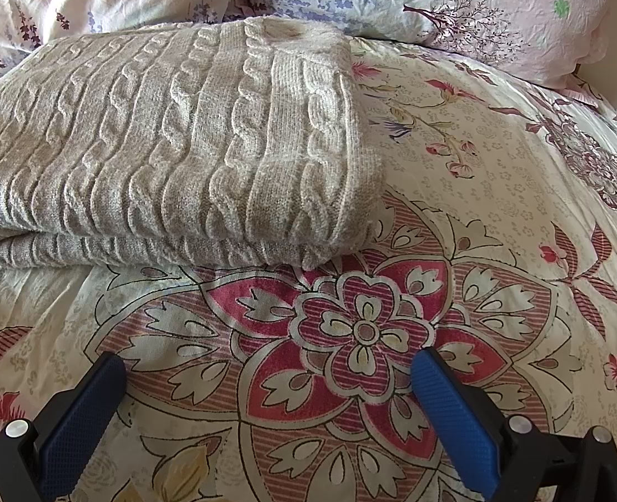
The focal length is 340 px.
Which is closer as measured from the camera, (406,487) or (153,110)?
(406,487)

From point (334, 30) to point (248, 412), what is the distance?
20.5 cm

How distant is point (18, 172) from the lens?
3.74 inches

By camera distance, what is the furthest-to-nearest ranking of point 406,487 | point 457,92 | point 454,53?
point 454,53
point 457,92
point 406,487

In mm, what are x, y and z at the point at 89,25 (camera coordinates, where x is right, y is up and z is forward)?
(-209, 229, 233)

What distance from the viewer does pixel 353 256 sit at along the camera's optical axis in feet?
0.467

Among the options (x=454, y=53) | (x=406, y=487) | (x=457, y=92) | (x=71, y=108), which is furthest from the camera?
(x=454, y=53)

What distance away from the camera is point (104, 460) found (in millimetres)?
82

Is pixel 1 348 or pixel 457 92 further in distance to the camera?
pixel 457 92

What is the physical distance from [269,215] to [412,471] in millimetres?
95

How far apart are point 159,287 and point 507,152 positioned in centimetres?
22.9

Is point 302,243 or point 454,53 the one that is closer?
point 302,243

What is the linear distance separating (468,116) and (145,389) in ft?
0.867

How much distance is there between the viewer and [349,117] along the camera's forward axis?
11.5 cm

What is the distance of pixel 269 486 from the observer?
0.285 feet

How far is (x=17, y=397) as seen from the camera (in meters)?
0.084

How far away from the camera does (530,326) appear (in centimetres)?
12.7

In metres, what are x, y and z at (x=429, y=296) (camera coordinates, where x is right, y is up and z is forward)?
(0.050, -0.018, 0.134)

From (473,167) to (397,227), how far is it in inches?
3.19

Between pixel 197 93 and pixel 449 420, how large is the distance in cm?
14.4

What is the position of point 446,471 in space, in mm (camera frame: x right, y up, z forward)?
(50, -74, 92)

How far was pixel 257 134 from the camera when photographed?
11.3cm

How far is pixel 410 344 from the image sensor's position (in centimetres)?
12.1
